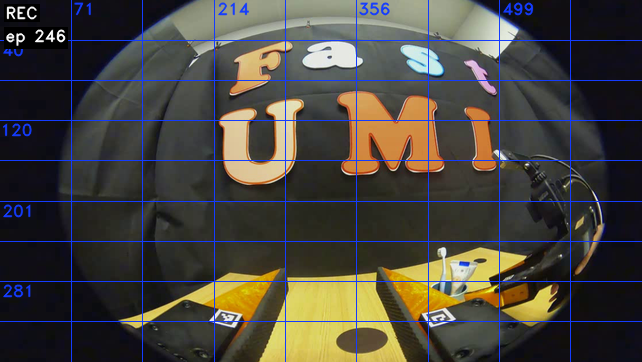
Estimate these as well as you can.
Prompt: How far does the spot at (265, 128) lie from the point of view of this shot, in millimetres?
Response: 606 millimetres

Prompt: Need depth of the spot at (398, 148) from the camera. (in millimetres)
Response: 582 millimetres

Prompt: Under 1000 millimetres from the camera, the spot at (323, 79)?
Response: Yes

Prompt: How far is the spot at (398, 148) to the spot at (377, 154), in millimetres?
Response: 79 millimetres

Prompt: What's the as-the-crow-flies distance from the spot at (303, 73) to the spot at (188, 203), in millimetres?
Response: 709 millimetres

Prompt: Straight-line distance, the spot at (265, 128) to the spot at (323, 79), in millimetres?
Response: 304 millimetres

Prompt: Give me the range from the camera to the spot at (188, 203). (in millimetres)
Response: 545 millimetres

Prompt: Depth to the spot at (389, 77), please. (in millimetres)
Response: 606 millimetres

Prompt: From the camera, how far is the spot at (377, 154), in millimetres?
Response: 590 millimetres

